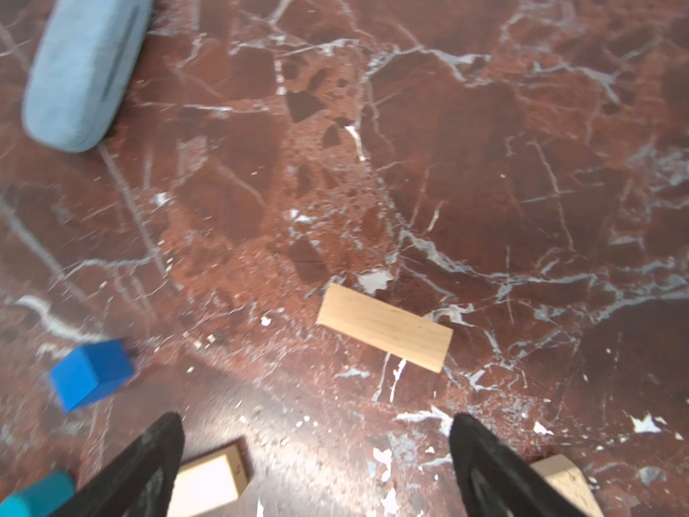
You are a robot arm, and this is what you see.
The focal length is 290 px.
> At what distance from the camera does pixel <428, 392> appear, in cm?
18.2
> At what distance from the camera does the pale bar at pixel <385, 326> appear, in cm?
17.5
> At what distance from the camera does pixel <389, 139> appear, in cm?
20.4
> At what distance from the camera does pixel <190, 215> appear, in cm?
21.1
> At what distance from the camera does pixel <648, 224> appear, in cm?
18.5
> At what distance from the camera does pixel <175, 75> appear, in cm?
22.7
